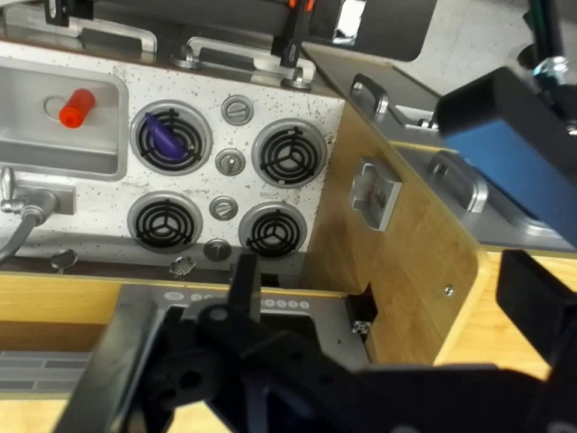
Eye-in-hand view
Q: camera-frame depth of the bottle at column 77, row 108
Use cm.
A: 68.5 cm from the camera.
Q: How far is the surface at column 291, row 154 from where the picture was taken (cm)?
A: About 75.7 cm from the camera.
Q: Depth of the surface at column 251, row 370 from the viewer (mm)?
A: It's roughly 92 mm from the lens.
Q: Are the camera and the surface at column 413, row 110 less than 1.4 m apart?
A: Yes.
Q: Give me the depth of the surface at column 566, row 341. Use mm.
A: I'd estimate 93 mm.
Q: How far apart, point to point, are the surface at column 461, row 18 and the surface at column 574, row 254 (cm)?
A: Just about 100.2 cm.
